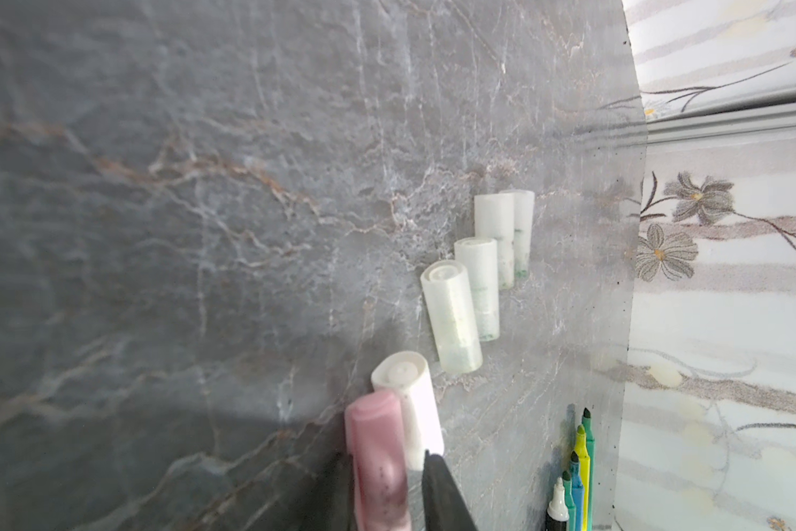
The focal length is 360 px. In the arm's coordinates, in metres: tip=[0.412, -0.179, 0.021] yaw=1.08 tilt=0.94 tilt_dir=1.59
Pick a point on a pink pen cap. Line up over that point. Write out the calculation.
Pink pen cap: pixel (377, 448)
Going straight down, the gripper lands at: (383, 472)
Offset right in the picture ≈ -0.003 m
Offset up in the picture ≈ 0.008 m
Picture right, in the arm's axes = (cos(yaw), sin(yaw)) = (cos(1.08), sin(1.08)) = (0.471, 0.882)
Picture up, in the arm's axes = (-sin(yaw), cos(yaw)) = (-0.882, 0.471)
Move = offset right · picture right + offset up · picture up = -0.003 · (0.471, 0.882) + 0.008 · (-0.882, 0.471) = (-0.008, 0.001) m
Target = tip + move = (0.412, -0.179) + (-0.008, 0.001) = (0.404, -0.178) m
Distance to move = √((-0.008)² + 0.001²) = 0.008 m
Lined up before the move (within 0.02 m)? 0.008 < 0.02, so yes
